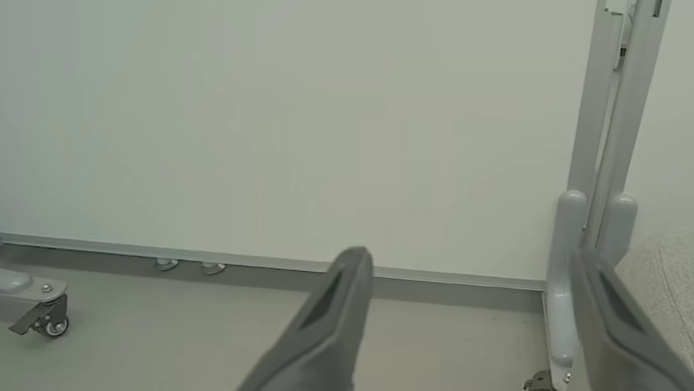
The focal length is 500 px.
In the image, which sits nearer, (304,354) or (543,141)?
(304,354)

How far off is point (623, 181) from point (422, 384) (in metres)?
0.384

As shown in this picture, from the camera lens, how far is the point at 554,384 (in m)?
0.566

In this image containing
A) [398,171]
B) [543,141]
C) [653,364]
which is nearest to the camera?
[653,364]

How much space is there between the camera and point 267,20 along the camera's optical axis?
66.0 cm

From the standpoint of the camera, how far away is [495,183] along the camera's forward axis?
66.9 centimetres

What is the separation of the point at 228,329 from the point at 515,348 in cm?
43.7

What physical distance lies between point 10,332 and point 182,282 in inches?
9.73

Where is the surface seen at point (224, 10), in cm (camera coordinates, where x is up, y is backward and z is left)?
(22.6, -67.0, 14.7)

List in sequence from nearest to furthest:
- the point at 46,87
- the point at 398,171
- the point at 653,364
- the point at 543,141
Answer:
1. the point at 653,364
2. the point at 543,141
3. the point at 398,171
4. the point at 46,87

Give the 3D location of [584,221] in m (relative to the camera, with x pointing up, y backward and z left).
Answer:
(-0.035, -0.643, -0.324)

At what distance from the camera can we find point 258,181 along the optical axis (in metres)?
0.775

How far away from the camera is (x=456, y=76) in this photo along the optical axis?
2.036 feet

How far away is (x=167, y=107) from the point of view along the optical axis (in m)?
0.757

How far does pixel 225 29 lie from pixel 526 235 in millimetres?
484

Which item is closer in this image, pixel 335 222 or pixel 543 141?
pixel 543 141

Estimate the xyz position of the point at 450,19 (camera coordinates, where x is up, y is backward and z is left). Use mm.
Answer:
(208, -593, -122)

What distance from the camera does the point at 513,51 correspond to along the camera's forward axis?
1.921ft

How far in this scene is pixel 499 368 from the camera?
2.187 ft

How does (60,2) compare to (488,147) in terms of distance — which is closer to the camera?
(488,147)

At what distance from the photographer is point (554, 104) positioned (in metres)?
0.598

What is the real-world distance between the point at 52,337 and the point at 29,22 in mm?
448

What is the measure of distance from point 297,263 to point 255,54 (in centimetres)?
32.3
